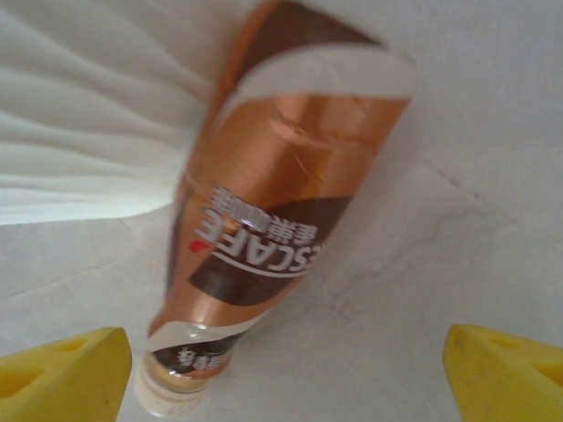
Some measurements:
distance from camera to the brown bottle at <276, 200>?
Answer: 10.3 centimetres.
Figure out whether the spot at pixel <32, 21> or the spot at pixel <401, 144> is nearer the camera.
Answer: The spot at pixel <32, 21>.
Give me the depth of the spot at pixel <301, 47>.
Answer: 9.2 centimetres.
